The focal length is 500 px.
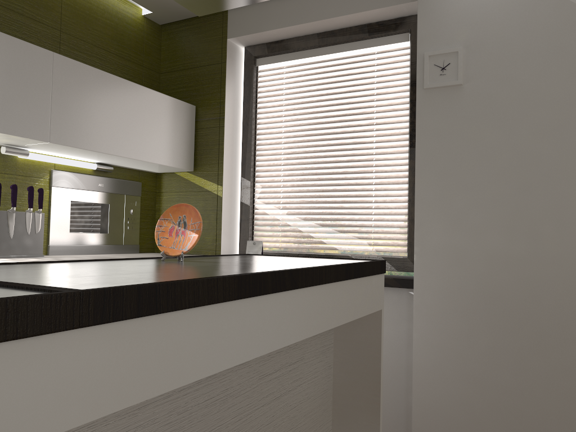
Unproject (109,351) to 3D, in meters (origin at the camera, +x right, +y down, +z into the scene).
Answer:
(-0.27, 0.21, 0.77)

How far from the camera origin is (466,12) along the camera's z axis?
2406 millimetres

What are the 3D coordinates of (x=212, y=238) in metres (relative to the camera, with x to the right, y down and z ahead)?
(-0.48, 0.14, 3.19)

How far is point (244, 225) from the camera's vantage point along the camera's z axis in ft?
10.7

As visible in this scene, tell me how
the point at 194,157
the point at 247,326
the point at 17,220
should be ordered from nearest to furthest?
the point at 247,326, the point at 17,220, the point at 194,157

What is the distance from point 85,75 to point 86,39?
21.4 inches

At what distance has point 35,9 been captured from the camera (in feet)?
8.65

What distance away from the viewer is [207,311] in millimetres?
986

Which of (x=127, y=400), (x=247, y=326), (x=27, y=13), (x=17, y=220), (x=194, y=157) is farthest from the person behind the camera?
(x=194, y=157)

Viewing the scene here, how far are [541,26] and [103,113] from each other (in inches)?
85.2

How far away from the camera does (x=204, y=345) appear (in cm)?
98

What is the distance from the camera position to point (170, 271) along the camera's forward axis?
119 centimetres

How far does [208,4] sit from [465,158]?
1.39 meters

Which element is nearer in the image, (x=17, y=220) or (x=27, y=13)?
(x=17, y=220)

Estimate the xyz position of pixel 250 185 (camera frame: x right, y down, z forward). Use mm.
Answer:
(-248, -197, 3262)

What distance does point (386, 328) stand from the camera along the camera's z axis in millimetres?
2635

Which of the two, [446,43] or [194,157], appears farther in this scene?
[194,157]

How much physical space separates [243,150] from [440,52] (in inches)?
55.2

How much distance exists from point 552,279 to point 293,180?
1571mm

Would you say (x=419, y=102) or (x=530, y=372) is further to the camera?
(x=419, y=102)

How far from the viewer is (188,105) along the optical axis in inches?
127

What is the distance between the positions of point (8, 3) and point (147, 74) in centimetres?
98

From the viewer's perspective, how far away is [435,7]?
2.48m
